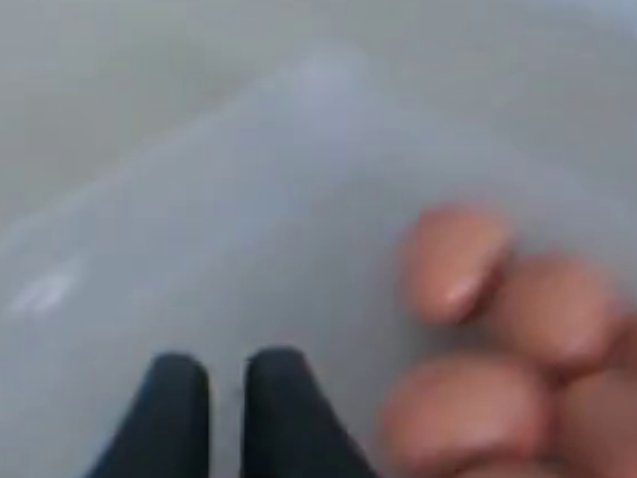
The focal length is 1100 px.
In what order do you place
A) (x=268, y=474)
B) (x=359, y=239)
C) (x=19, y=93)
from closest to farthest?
(x=268, y=474)
(x=359, y=239)
(x=19, y=93)

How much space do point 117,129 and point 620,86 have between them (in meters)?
0.259

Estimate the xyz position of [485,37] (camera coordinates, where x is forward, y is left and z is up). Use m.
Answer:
(0.622, -0.094, 0.113)

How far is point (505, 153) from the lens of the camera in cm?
44.0

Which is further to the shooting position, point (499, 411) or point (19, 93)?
point (19, 93)

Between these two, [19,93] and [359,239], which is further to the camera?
[19,93]

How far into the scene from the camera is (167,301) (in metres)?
0.457

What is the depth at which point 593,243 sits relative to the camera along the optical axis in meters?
0.418

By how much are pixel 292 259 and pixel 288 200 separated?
0.117 feet

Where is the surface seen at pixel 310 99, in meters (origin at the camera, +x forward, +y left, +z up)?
(0.481, 0.003, 0.061)

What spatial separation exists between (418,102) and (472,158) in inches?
4.84

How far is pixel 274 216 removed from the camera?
19.38 inches

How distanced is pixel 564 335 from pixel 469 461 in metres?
0.059

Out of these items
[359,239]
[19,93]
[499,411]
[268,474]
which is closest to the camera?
[268,474]

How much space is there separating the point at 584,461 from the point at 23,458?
192 mm

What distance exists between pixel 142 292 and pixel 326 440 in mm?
370

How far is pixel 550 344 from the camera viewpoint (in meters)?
0.378

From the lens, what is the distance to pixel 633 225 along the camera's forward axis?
0.400 m

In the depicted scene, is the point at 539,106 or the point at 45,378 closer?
the point at 45,378

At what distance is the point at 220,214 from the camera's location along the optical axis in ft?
1.563

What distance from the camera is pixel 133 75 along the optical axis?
24.09 inches

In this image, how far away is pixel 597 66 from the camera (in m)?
0.590

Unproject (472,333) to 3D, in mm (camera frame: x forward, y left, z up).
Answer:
(429, -58, -35)
